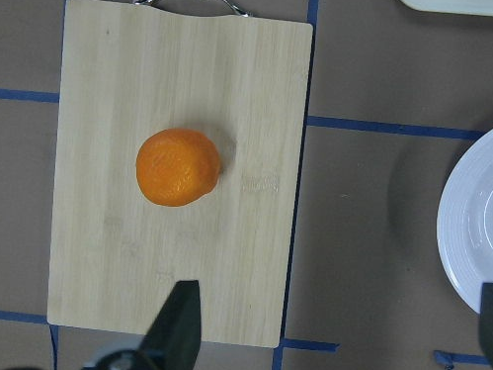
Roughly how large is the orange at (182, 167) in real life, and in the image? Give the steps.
Actual size ≈ 7.4 cm
Edges: (136, 167), (219, 167)
Size in the image = 219 - 136 = 83 px
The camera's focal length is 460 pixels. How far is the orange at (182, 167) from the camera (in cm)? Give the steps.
Depth = focal length · actual size / size in the image = 460 · 7.4 / 83 = 41.0 cm
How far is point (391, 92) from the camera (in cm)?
46.3
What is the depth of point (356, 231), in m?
0.478
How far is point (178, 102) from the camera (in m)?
0.459
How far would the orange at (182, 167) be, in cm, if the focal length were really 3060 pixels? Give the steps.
Depth = focal length · actual size / size in the image = 3060 · 7.4 / 83 = 272.8 cm
